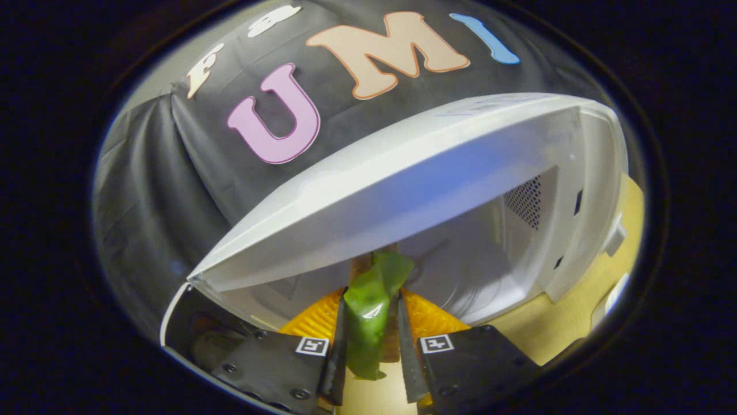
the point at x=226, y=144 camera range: 42 centimeters.
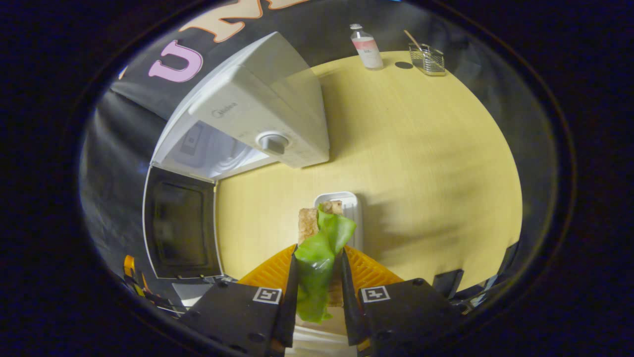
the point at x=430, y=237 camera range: 19 centimeters.
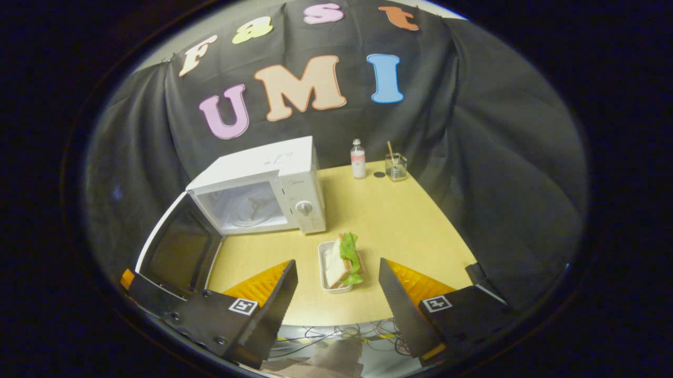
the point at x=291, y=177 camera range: 37 centimeters.
